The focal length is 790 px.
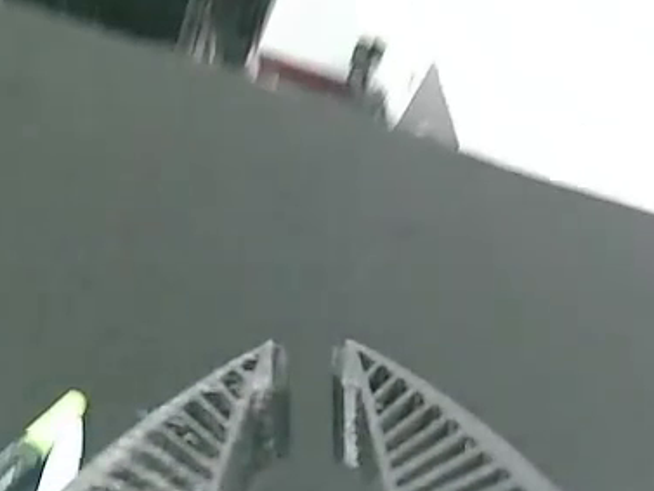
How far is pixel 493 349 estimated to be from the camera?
40.2cm

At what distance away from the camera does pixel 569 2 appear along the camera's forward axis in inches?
60.01

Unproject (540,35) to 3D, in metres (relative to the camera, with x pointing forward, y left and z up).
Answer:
(1.574, -0.431, 0.424)

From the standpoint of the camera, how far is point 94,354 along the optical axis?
1.046 feet

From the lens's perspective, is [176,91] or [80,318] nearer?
[80,318]

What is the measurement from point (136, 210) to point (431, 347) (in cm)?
15.9

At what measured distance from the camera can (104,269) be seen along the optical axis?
0.351 meters

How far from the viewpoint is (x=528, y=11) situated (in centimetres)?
155.1

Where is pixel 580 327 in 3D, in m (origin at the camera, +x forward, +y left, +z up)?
(0.438, -0.142, -0.046)

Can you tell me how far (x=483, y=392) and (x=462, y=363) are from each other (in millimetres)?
17

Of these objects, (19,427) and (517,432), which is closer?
(19,427)

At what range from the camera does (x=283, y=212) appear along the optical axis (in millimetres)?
417

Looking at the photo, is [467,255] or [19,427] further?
[467,255]

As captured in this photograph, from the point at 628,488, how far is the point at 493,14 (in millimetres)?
1338

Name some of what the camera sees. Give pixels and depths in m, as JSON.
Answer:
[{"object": "highlighter", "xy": [19, 455], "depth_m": 0.280}]

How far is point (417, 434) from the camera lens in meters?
0.101

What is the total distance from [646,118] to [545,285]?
1284 mm

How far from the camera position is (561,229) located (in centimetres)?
49.6
